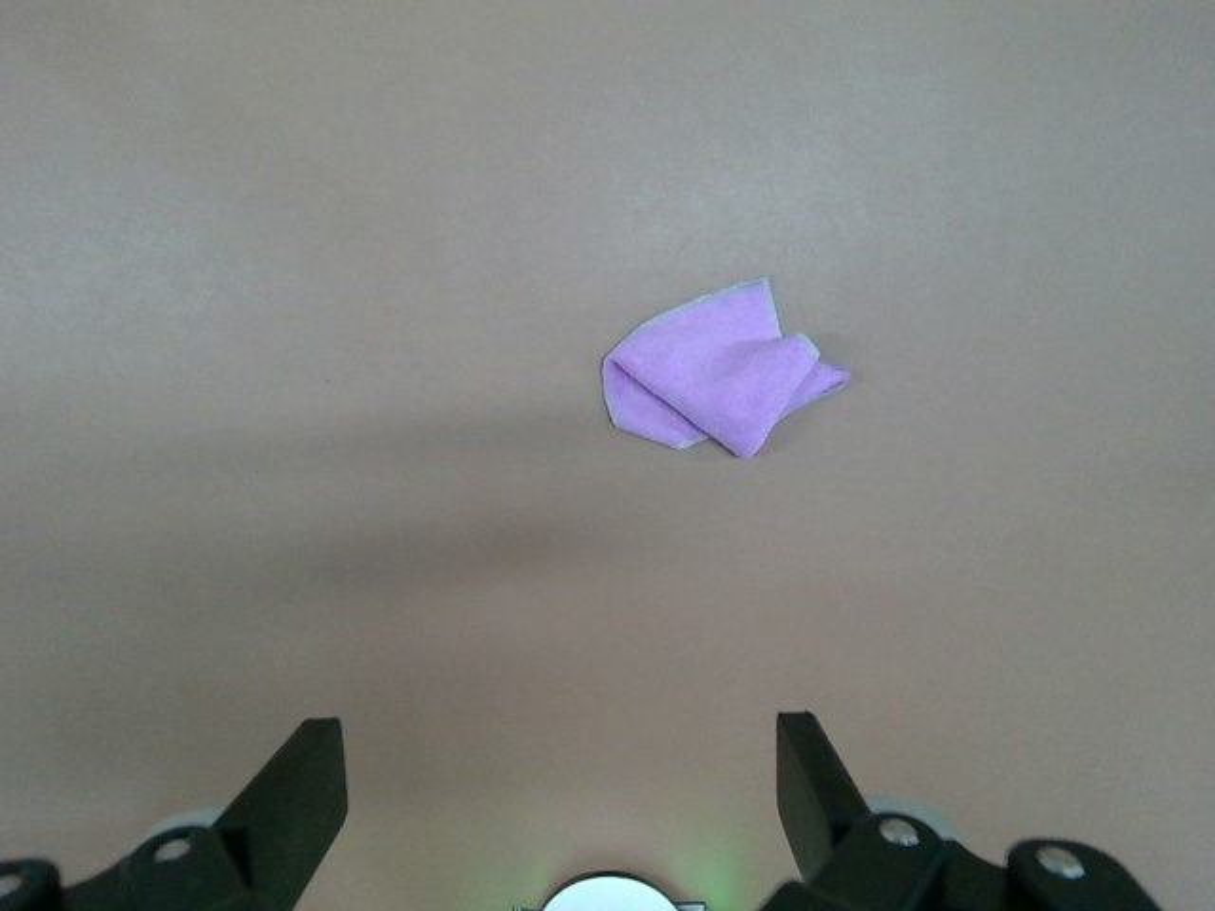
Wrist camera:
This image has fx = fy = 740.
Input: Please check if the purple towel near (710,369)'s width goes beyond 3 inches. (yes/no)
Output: yes
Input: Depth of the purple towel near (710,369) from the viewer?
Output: 58.6 centimetres
